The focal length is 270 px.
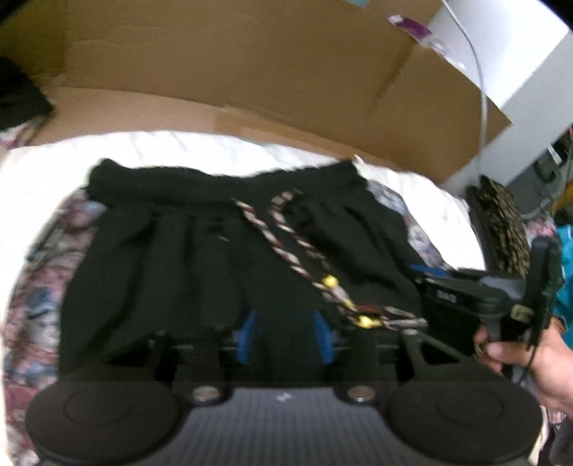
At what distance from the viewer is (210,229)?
0.194m

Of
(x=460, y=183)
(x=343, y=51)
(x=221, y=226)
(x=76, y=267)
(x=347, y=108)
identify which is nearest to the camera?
(x=76, y=267)

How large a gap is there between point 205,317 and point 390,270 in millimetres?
169

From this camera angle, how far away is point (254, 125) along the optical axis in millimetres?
333

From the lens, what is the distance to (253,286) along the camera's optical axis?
186 mm

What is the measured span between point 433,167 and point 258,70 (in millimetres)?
324

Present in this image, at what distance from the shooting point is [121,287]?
0.147m

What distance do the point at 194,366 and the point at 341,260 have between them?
0.177 meters

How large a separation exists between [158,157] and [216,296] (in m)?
0.147

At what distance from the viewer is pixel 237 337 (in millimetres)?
98

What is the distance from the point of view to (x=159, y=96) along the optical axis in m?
0.306

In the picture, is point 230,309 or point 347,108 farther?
point 347,108

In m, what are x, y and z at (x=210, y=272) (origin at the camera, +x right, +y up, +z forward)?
(-0.051, -0.013, 0.180)

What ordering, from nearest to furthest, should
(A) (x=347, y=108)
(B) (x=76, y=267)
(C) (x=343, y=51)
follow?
(B) (x=76, y=267) < (C) (x=343, y=51) < (A) (x=347, y=108)

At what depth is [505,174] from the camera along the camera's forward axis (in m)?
0.434

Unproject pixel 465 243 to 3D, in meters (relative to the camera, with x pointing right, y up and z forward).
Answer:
(0.284, 0.016, 0.348)

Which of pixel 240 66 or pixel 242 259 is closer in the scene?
pixel 242 259

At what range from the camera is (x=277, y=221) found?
0.681ft

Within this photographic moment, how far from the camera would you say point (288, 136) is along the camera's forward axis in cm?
34.6

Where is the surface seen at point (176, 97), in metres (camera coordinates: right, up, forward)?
(-0.154, 0.224, 0.313)

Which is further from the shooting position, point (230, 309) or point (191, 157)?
point (191, 157)

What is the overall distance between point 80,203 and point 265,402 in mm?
183

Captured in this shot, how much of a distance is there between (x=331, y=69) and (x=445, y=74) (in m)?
0.157
